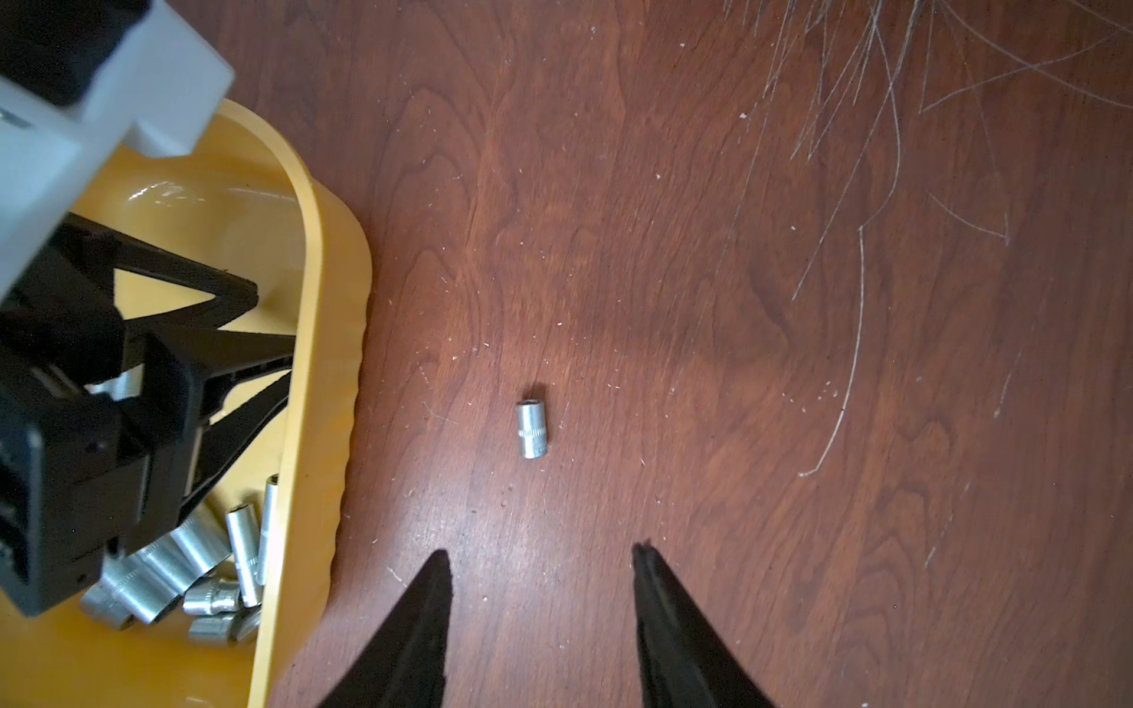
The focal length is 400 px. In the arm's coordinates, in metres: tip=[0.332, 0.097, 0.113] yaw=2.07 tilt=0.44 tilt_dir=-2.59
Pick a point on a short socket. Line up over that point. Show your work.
Short socket: pixel (529, 409)
Going straight down, the gripper lands at: (557, 453)
Error right in the image ≈ -0.013 m
Error up in the image ≈ 0.023 m
Image right, in the arm's axes = (cos(yaw), sin(yaw)) = (cos(2.07), sin(2.07)) = (-0.479, 0.878)
Image up, in the arm's axes = (-sin(yaw), cos(yaw)) = (-0.878, -0.479)
Move = error right × image right + error up × image up = -0.013 × (-0.479, 0.878) + 0.023 × (-0.878, -0.479) = (-0.014, -0.022) m
New position = tip + move = (0.332, 0.097) + (-0.014, -0.022) = (0.318, 0.075) m
Length of the move = √((-0.014)² + (-0.022)²) = 0.026 m
Lined up before moving (within 0.02 m)? 0.026 ≥ 0.02, so no
